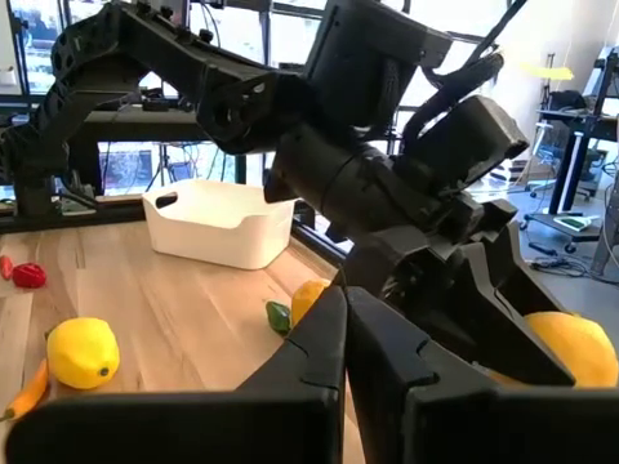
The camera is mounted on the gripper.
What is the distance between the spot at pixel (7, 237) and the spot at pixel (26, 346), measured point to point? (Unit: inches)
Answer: ~12.8 inches
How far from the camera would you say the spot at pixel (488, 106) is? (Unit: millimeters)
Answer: ~215 millimeters
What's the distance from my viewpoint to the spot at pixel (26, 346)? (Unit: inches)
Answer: ~14.8 inches
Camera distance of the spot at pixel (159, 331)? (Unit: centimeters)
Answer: ~41.2 centimeters
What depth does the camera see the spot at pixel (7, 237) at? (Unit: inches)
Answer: ~24.4 inches
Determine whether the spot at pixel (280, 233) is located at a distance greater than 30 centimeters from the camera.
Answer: Yes
